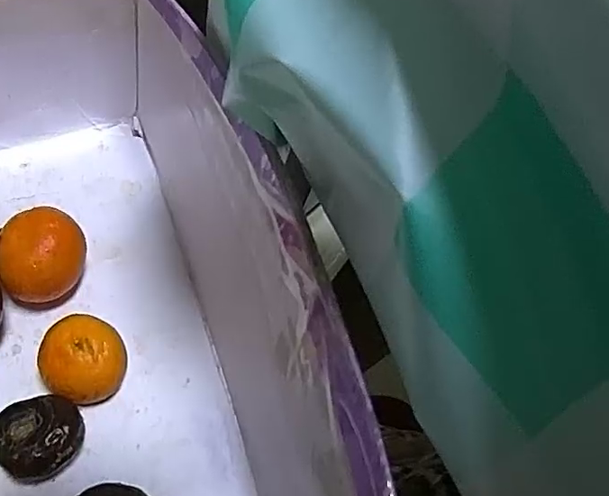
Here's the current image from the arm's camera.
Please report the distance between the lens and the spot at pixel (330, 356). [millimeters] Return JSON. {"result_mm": 137}
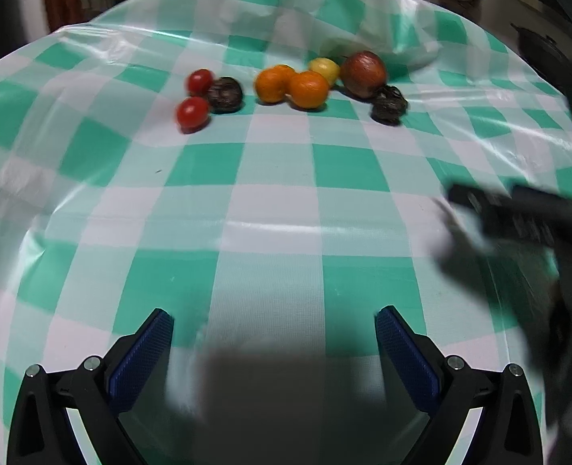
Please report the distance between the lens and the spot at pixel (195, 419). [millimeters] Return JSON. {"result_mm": 83}
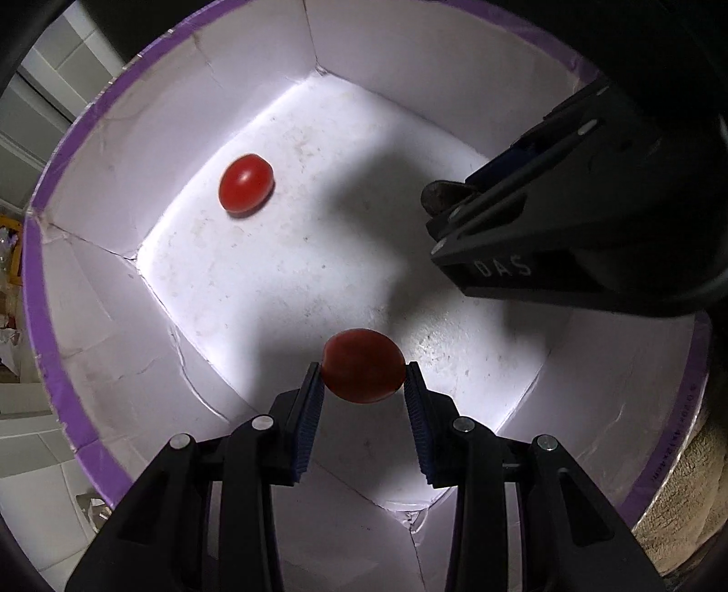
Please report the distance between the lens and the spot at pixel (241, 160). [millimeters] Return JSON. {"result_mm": 139}
